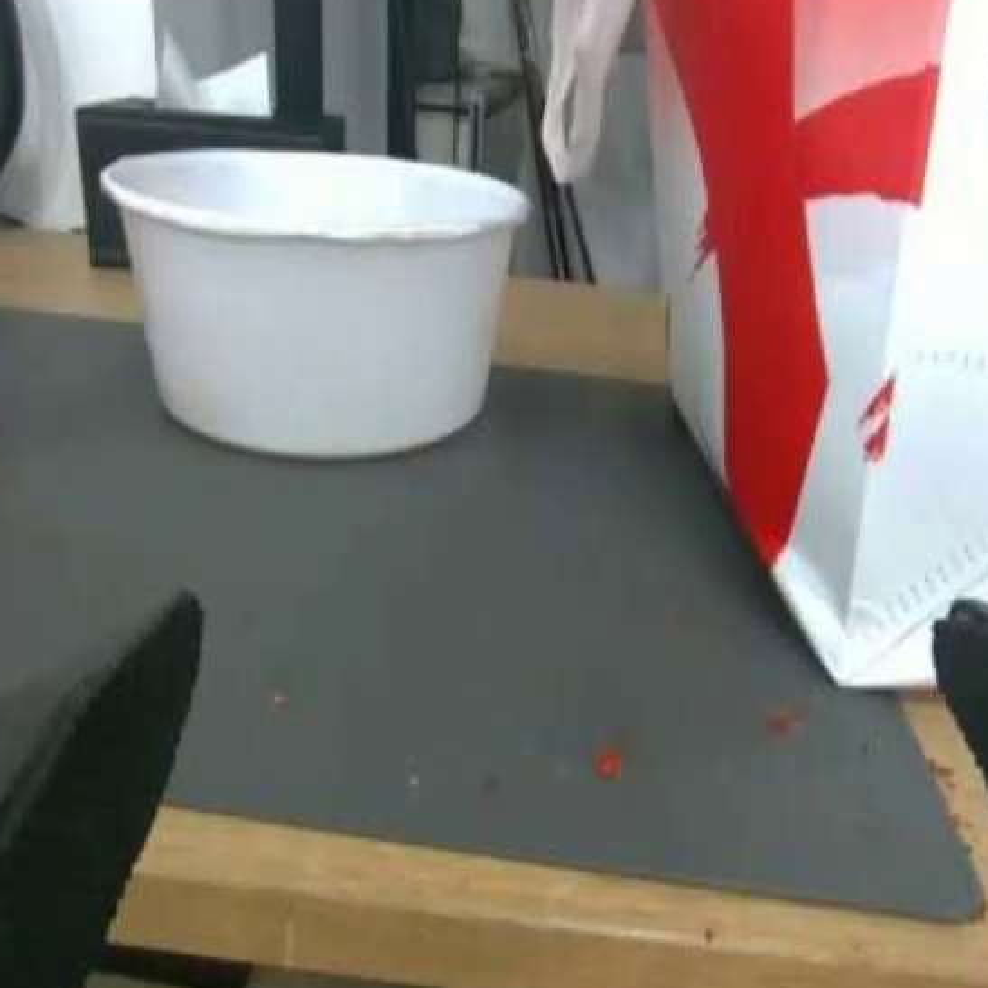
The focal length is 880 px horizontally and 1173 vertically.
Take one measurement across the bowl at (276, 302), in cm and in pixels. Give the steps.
Physical size ~ 18.4 cm
Edges: (142, 295), (497, 315)
Apparent size = sqrt((497 - 142)**2 + (315 - 295)**2) = 356 px
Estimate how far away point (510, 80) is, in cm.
269.2
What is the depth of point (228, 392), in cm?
44.4
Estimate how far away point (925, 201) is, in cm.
28.0
